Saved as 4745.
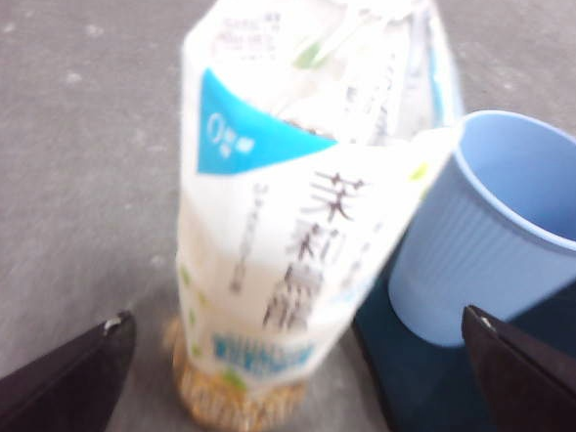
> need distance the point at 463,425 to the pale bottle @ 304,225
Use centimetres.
18.0
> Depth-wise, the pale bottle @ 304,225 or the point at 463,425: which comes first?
pale bottle @ 304,225
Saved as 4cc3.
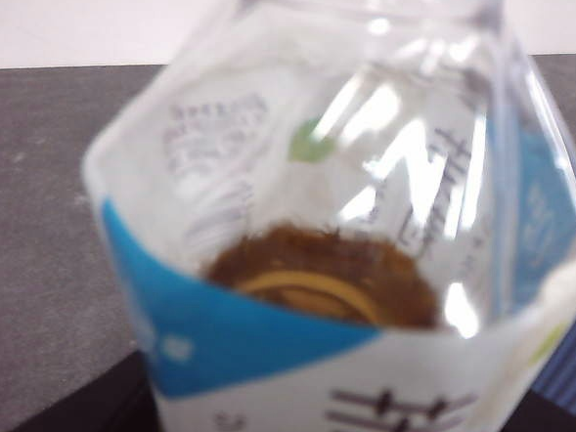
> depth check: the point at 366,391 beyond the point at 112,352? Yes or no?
no
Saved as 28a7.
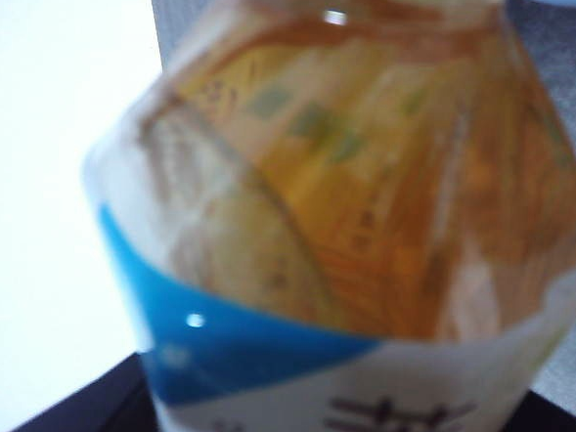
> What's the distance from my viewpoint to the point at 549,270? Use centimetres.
22.0
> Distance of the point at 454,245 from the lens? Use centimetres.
22.1
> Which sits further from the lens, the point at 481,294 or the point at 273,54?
point at 273,54
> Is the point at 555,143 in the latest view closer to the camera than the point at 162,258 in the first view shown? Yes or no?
yes
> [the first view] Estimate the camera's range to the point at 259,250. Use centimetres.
10.3
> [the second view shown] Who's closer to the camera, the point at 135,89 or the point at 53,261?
point at 53,261
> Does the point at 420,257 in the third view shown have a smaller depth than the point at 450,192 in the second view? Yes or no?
yes
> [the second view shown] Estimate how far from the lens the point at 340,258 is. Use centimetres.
28.7
